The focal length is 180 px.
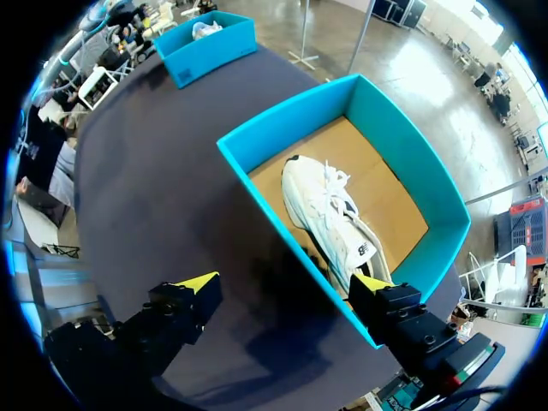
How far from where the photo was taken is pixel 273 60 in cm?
43.2

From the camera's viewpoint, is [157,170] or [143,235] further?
[157,170]

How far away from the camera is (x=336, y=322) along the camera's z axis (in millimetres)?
310

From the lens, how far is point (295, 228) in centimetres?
34.5

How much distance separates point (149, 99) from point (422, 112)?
2402 mm

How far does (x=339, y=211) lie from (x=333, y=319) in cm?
23.0

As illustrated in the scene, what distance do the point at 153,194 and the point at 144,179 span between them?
0.06 metres

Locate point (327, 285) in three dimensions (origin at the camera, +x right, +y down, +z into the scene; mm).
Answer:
(48, 87, 193)

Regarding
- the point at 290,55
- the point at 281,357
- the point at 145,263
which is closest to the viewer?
the point at 281,357

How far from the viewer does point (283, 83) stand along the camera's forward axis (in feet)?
1.34

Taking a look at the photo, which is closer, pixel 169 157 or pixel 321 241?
pixel 321 241

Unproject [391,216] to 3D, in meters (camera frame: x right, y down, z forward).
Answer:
(0.231, 0.012, 0.347)

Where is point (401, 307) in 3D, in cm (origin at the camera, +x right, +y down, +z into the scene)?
(5.6, 4.8, 6.6)

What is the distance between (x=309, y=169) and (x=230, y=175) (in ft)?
0.55

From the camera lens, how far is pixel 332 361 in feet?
0.95

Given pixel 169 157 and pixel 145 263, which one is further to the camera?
pixel 169 157

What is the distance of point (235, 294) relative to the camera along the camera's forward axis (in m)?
0.32

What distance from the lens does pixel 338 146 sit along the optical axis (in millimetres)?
370

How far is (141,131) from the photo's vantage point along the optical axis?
14.95 inches

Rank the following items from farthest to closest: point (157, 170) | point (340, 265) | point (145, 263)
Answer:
point (157, 170), point (145, 263), point (340, 265)

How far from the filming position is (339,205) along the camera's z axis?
0.848 feet

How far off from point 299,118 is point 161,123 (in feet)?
1.32

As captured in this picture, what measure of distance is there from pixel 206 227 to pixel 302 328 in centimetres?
28.3
